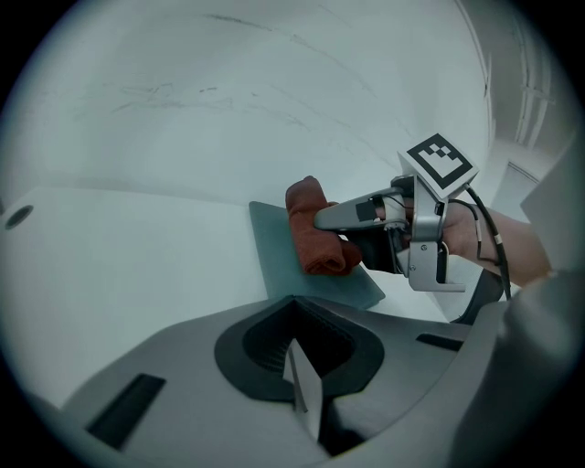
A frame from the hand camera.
For the spot at (346, 122) and the notebook located at (275, 251), which is farther from the camera?

spot at (346, 122)

What is the Euclidean distance between the spot at (369, 289) and the notebook located at (275, 251) in cm?

13.8

Determine whether the spot at (409, 249) is positioned farther from the camera than the spot at (178, 196).

No

